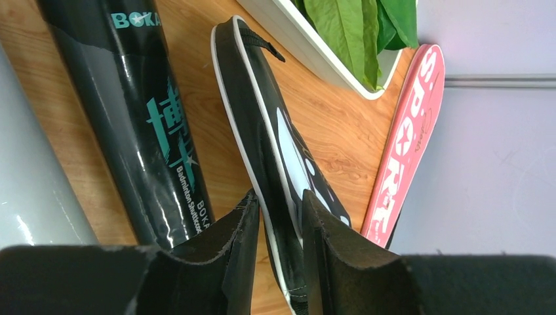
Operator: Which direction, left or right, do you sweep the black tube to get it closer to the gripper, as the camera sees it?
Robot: right
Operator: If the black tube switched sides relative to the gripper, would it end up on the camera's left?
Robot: no
